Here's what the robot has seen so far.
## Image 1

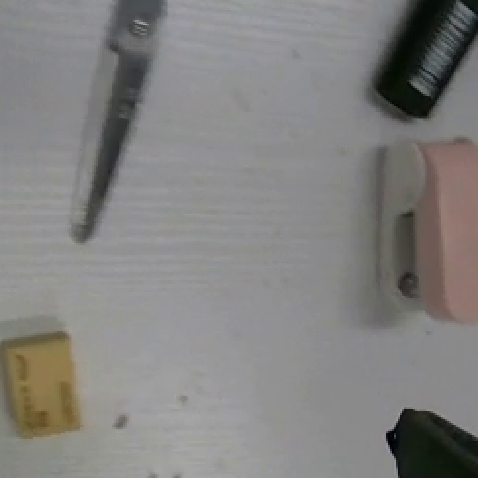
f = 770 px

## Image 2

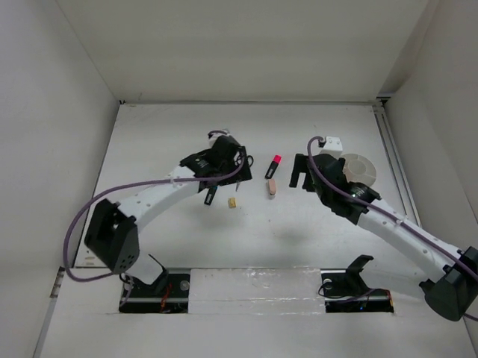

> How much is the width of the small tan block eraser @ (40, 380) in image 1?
roughly 2.3 cm
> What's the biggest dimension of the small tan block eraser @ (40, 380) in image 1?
roughly 3.5 cm
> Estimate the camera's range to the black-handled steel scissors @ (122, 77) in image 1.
roughly 24.7 cm
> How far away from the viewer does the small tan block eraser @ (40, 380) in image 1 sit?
roughly 25.5 cm
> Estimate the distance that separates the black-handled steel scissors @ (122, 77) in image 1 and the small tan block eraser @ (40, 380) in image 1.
roughly 10.3 cm
